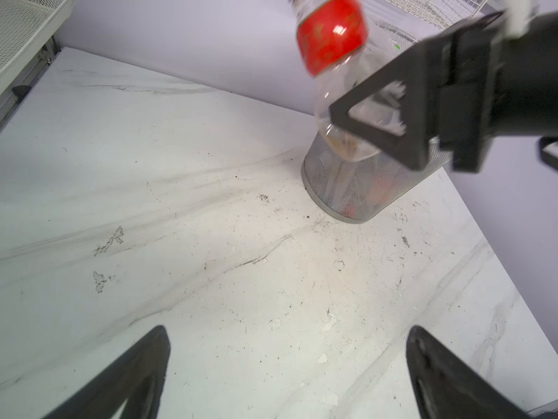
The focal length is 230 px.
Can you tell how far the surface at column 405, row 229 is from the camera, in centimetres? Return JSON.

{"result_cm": 57.3}

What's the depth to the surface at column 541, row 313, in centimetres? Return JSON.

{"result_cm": 60.7}

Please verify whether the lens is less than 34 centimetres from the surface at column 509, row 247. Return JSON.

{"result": false}

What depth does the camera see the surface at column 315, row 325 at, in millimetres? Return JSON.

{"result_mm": 376}

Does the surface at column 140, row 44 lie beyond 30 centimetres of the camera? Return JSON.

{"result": true}

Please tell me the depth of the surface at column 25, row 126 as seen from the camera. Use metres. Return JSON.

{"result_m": 0.392}

